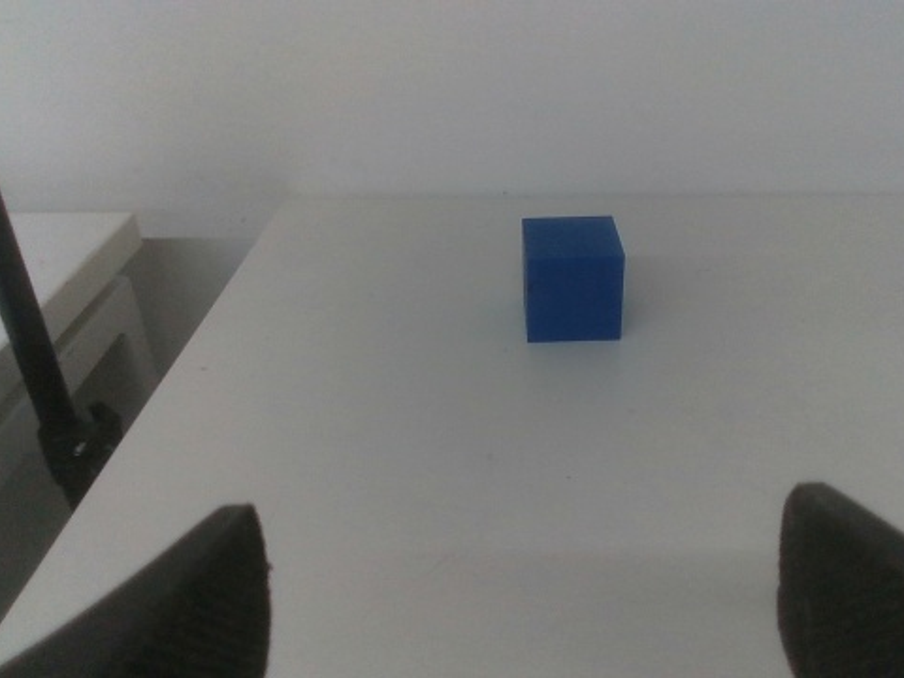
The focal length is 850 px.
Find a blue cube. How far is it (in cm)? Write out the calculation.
Position in the image: (573, 277)
Opposite edges: (573, 217), (573, 339)
Apparent size = 339 - 217 = 122 px
Real size ≈ 6.6 cm
Distance = focal length * real size / apparent size = 850 * 6.6 / 122 = 46.0 cm
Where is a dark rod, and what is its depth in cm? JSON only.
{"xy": [4, 283], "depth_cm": 43.6}
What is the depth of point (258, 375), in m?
0.44
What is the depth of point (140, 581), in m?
0.09
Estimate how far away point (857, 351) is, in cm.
44.1
